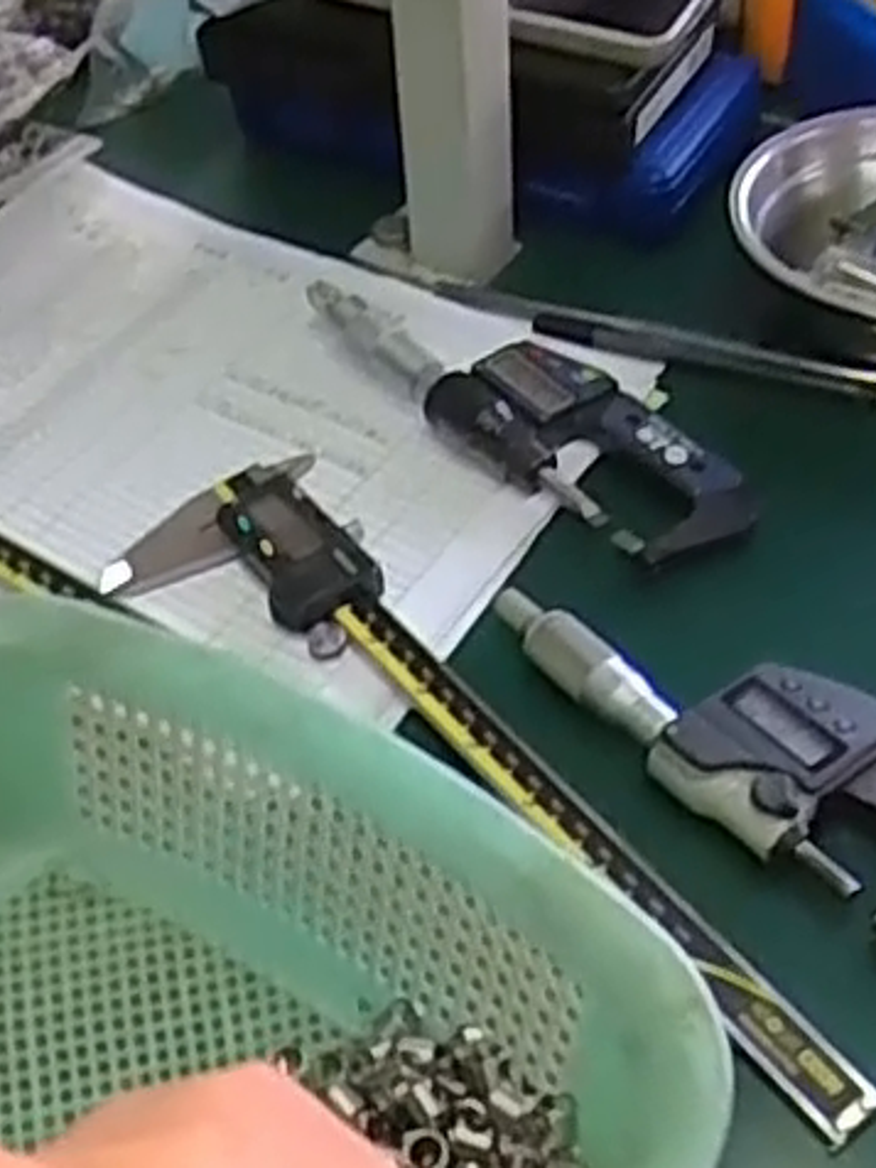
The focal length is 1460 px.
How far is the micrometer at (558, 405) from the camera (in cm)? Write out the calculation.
Edges: (324, 280), (735, 541)
Physical size ≈ 17.2 cm
Size in pixels = sqrt((735 - 324)^2 + (541 - 280)^2) = 487 px
Distance = focal length * physical size / size in pixels = 1460 * 17.2 / 487 = 51.6 cm
